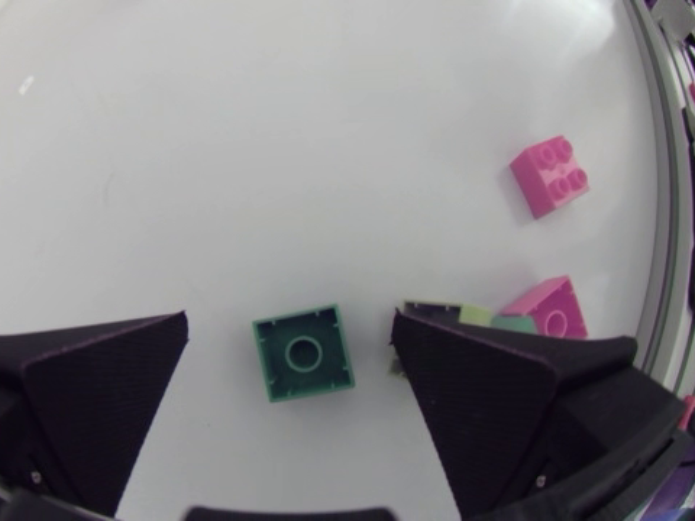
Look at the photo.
(1) camera distance: the green brick at (303, 359) less than the spot at (432, 426)? True or false?
Solution: False.
(2) Compute the depth of the worktop at (272, 130) in camera coordinates.
Solution: Around 148 mm.
(3) How far is the worktop at (272, 130) from the green brick at (303, 359)?
Solution: Around 107 mm.
(4) Range to the lone pink brick at (550, 172)?
Solution: Around 132 mm.
(5) Hey, which is nearer the camera, the spot at (310, 403) or the spot at (259, 73)?
Solution: The spot at (310, 403).
